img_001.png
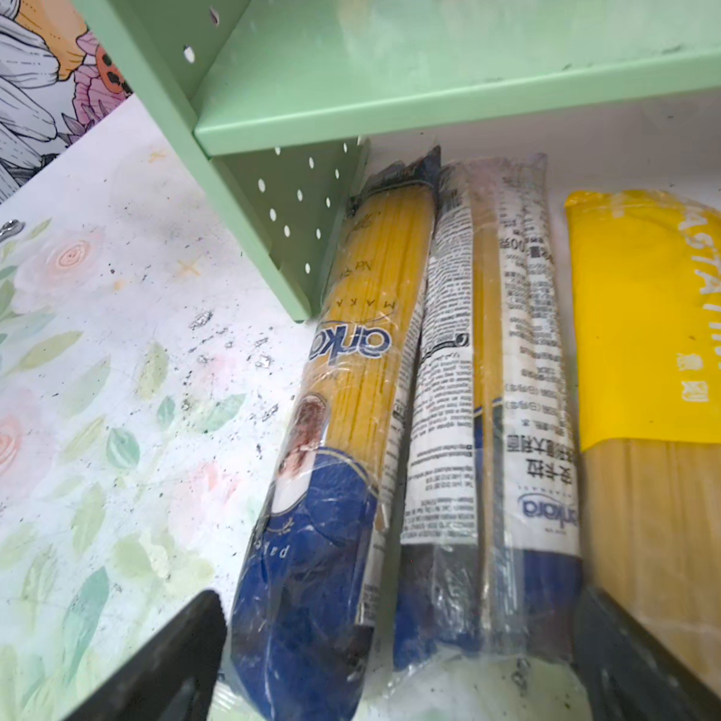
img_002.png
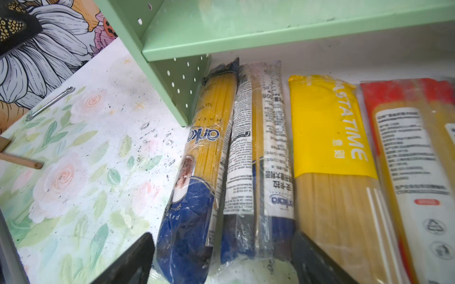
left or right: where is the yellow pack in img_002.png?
right

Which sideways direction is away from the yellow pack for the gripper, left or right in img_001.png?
left

